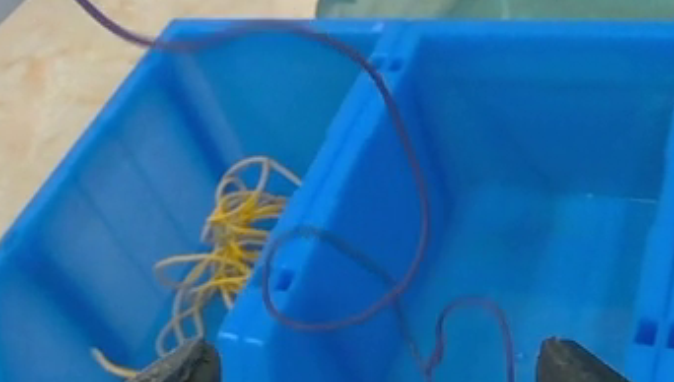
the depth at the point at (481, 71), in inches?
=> about 17.1 inches
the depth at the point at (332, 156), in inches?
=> about 15.3 inches
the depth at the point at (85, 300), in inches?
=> about 17.8 inches
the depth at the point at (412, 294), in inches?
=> about 17.6 inches
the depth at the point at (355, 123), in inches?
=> about 15.8 inches
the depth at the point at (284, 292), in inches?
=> about 13.4 inches
